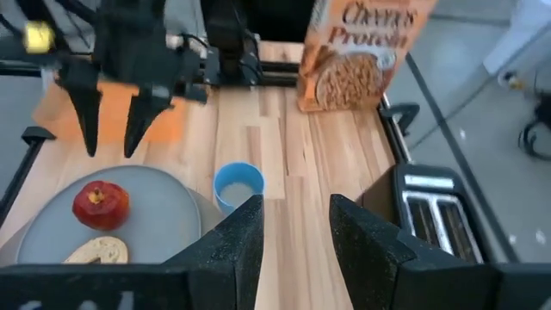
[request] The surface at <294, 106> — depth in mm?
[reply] 671 mm
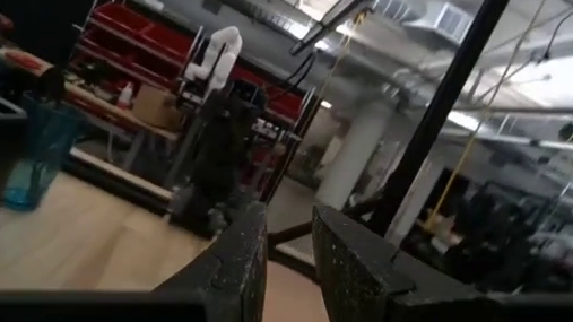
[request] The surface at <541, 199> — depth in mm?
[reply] 4536 mm
